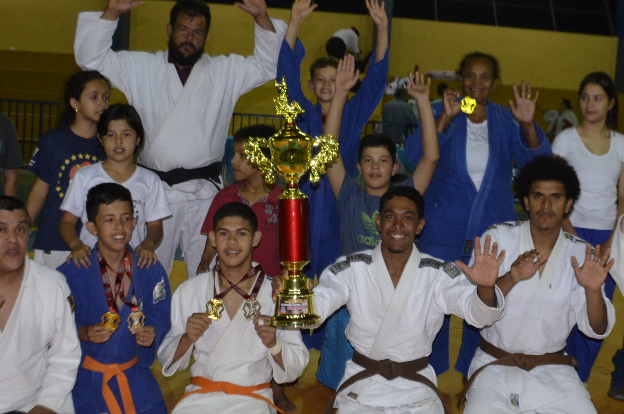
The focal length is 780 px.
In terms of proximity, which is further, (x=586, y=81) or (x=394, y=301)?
(x=586, y=81)

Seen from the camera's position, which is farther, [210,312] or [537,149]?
[537,149]

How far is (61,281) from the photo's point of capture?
11.5ft

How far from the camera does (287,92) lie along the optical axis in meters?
4.40

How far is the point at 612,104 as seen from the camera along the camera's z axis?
4404 millimetres

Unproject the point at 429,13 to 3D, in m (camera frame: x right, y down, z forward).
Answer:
(2.53, -4.14, 16.45)

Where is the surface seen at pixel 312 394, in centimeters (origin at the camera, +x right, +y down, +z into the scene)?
(1, 107, 448)

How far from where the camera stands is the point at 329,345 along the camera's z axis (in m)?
4.51

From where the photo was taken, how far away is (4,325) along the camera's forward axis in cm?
340

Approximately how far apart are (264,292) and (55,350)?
0.91m

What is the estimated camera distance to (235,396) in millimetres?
3622

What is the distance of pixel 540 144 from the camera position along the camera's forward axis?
443cm

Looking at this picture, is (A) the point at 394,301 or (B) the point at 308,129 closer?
(A) the point at 394,301

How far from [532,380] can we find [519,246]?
26.3 inches

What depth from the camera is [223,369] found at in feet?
12.0

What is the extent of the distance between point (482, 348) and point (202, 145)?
6.24 feet

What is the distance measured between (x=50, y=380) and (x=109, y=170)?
46.7 inches

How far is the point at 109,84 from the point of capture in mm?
4474

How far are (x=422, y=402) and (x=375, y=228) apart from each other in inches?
41.4

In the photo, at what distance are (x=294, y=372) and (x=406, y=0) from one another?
14136 millimetres

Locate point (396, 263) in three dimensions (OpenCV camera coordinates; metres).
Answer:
(0.41, 0.27, 3.75)
